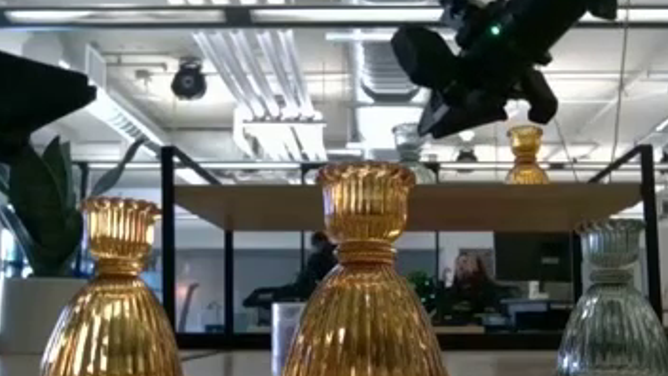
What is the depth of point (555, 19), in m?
0.512
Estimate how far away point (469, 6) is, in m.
0.568
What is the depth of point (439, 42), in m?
0.549
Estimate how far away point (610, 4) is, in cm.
49.7
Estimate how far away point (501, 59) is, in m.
0.545
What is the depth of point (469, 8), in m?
0.569
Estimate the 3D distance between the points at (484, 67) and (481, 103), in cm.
5.9
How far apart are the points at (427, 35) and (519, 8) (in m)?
0.080
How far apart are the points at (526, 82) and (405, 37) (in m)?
0.148
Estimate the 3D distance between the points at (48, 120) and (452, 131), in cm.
36.6
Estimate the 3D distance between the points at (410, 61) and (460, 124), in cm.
11.7
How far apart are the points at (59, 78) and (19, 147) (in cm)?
12.6
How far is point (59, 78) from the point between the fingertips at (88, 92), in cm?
2.3
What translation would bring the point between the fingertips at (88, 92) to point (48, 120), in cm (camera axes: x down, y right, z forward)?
1.9, -3.3, 0.8
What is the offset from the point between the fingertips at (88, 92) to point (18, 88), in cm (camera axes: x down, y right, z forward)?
0.5, -3.3, -3.1
